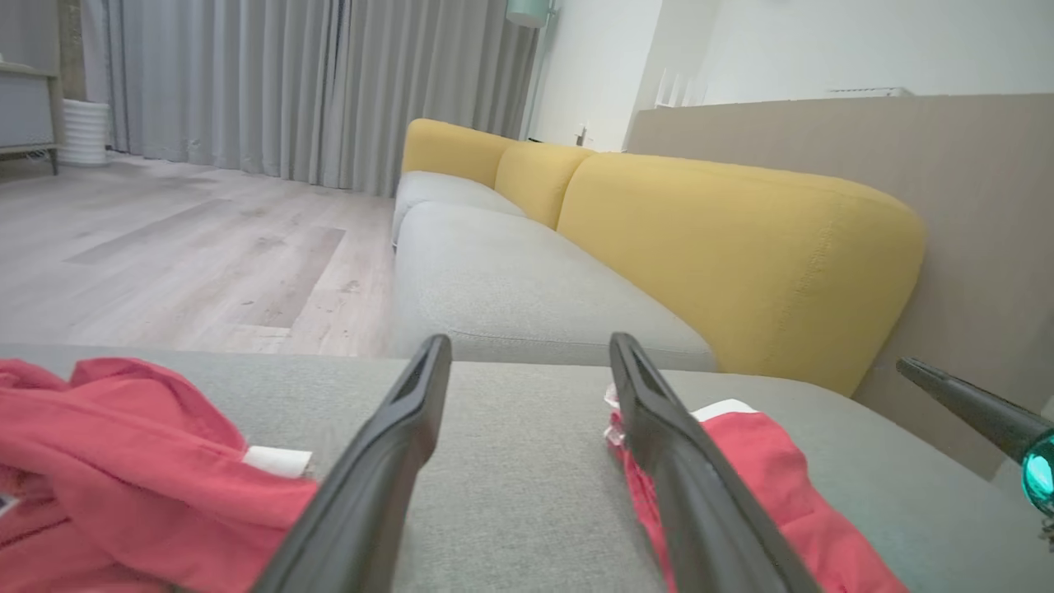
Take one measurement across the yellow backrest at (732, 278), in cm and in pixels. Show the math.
Actual size ≈ 40.8 cm
Endpoints: (717, 357), (754, 168)
Apparent size = √((754 - 717)² + (357 - 168)²) = 193 px
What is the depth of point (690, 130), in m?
1.435
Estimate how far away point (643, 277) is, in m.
1.053
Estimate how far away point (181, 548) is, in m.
0.156
